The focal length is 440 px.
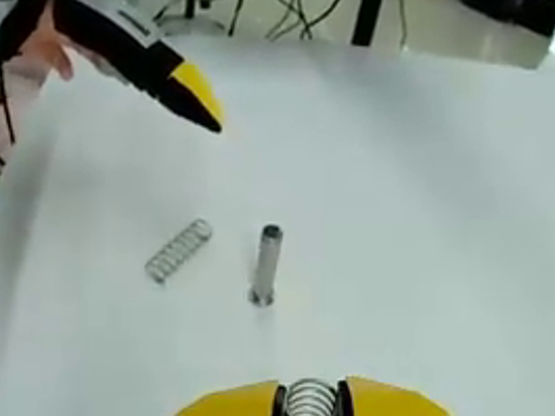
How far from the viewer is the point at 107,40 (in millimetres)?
250

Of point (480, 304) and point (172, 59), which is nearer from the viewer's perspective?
point (172, 59)

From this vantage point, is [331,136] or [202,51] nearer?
[331,136]

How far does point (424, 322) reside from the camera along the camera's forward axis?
0.272 meters

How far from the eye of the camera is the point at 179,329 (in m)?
0.247

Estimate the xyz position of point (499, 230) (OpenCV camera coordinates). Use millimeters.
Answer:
(192, 21, 351)

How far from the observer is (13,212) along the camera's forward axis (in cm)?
29.2

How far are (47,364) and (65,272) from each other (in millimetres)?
67

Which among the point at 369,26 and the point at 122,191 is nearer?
the point at 122,191

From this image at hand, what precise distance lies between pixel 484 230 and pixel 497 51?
3.768 meters

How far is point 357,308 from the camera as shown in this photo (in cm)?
27.5

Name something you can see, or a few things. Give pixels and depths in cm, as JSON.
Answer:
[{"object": "spring", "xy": [306, 412], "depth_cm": 11.6}]

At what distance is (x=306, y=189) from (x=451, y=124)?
23.3 centimetres

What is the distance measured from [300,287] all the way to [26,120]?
30.9cm

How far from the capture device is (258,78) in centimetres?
49.7

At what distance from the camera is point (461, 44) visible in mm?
3271

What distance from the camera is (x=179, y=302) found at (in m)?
0.261

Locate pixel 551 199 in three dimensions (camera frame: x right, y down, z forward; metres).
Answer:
(0.286, -0.007, 0.401)
